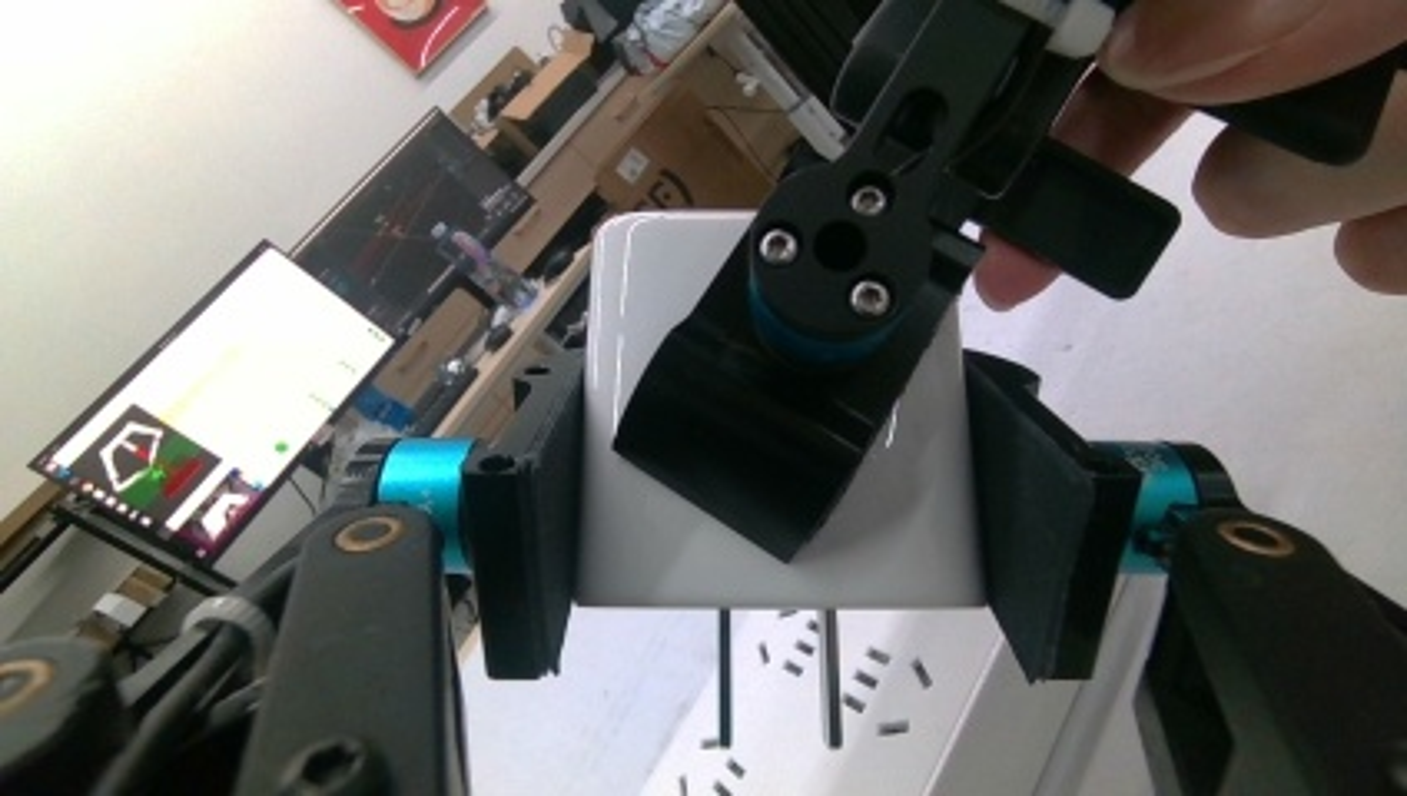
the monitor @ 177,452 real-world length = 0.60m.
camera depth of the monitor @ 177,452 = 1.44m.
